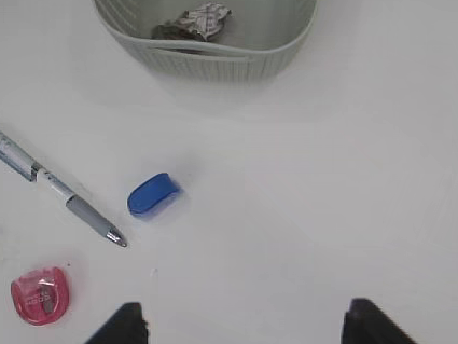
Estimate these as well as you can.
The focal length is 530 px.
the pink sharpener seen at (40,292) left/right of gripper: left
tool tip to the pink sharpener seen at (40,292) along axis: 23.7 cm
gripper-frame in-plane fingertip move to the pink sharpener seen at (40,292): left: 14.6 cm, down: 14.9 cm
